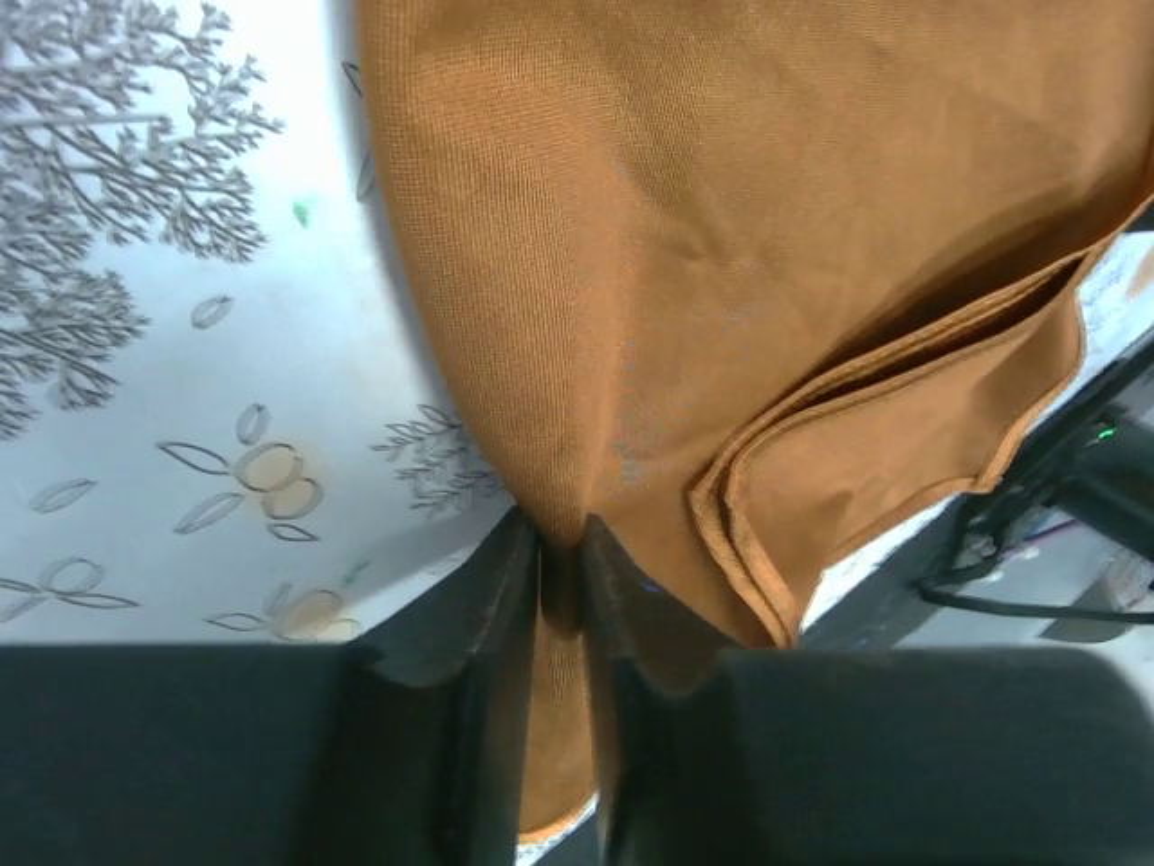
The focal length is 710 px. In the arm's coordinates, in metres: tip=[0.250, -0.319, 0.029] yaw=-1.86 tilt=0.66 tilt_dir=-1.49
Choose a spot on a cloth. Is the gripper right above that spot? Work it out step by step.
Cloth: at (747, 257)
Where the gripper would land: (540, 509)
Error right in the image ≈ 0.051 m
Error up in the image ≈ 0.045 m
Image right, in the arm's axes = (cos(yaw), sin(yaw)) = (cos(-1.86), sin(-1.86)) = (-0.285, -0.958)
Image up, in the arm's axes = (-sin(yaw), cos(yaw)) = (0.958, -0.285)
Move = error right · image right + error up · image up = 0.051 · (-0.285, -0.958) + 0.045 · (0.958, -0.285) = (0.029, -0.062) m
Goal = tip + move = (0.250, -0.319) + (0.029, -0.062) = (0.279, -0.381) m
Length of the move = √(0.029² + (-0.062)²) = 0.068 m
Lined up (within 0.02 m)? 0.068 ≥ 0.02, so no
